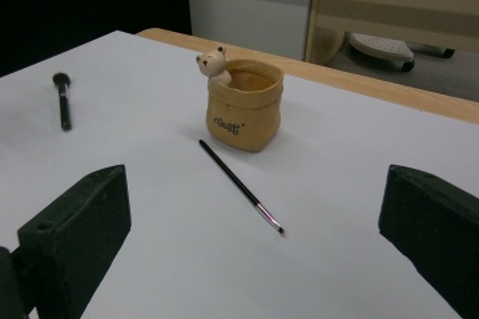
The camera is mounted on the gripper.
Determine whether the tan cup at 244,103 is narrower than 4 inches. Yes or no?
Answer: Yes.
